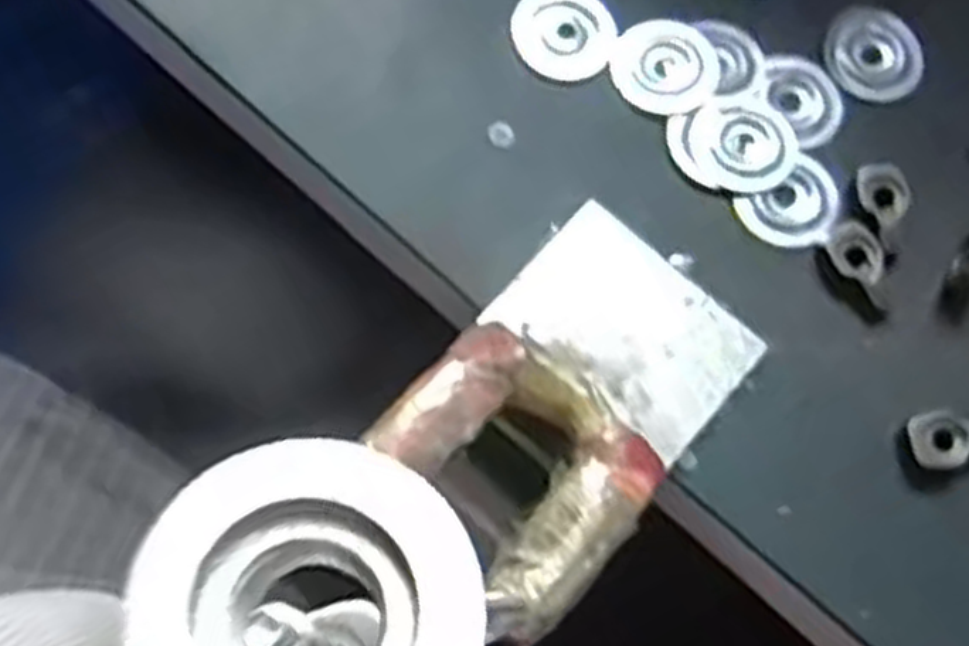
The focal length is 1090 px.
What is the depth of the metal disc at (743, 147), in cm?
36.5
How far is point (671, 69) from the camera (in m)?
0.371
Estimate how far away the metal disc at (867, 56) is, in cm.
37.6
